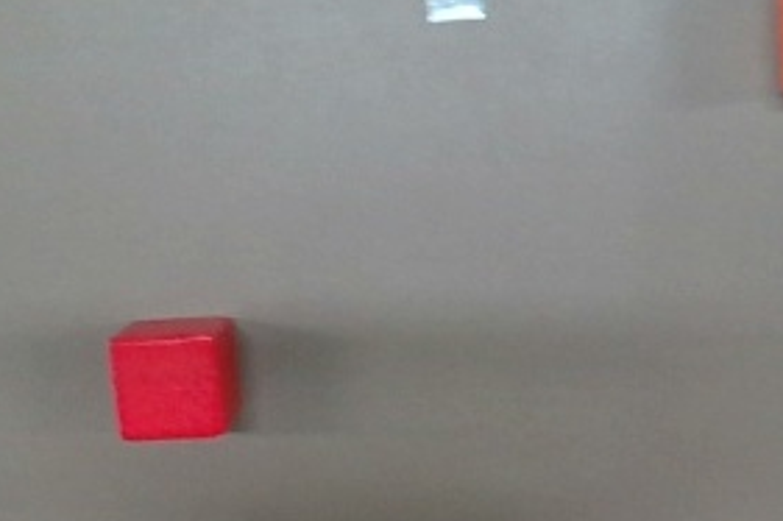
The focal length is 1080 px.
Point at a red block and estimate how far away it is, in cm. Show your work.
Pixel: (174, 369)
Endpoints: (112, 378), (238, 378)
Size in pixels = 238 - 112 = 126 px
Actual size: about 5.6 cm
Distance = focal length * actual size / size in pixels = 1080 * 5.6 / 126 = 48.0 cm
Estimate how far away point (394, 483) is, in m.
0.553
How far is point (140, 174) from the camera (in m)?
0.509
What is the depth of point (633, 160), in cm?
50.5
